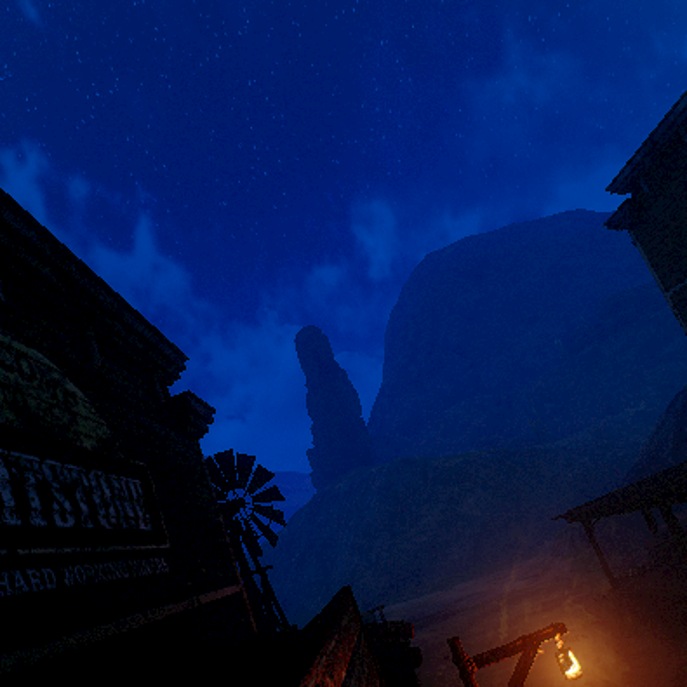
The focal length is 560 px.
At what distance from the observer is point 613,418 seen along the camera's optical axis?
222 feet

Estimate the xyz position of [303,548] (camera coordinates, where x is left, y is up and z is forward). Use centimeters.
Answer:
(521, -2661, 6835)

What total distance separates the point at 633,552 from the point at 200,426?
1123 inches

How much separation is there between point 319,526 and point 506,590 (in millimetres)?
41289

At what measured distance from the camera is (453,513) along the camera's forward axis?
5004cm

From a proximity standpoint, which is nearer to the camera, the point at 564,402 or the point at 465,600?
the point at 465,600

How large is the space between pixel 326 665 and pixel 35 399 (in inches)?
144

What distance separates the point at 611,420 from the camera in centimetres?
6629

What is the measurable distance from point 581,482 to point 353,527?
939 inches

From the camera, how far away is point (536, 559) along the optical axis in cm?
3790

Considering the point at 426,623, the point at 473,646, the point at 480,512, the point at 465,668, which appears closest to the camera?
the point at 465,668

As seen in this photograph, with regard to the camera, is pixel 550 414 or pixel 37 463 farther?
pixel 550 414

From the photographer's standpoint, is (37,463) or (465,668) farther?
(465,668)

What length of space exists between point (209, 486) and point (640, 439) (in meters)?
58.4

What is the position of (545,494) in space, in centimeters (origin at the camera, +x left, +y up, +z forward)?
(-1769, -1364, 4889)

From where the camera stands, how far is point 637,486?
1754 centimetres

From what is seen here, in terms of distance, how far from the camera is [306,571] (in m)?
62.6

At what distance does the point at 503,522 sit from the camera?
47.0m

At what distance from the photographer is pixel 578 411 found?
75.9 m

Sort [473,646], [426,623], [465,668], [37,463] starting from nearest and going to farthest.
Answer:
[37,463]
[465,668]
[473,646]
[426,623]

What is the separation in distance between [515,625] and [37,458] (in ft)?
74.2

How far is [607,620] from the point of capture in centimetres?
1795

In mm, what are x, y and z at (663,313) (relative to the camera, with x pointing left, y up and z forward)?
(-40076, 3027, 73984)
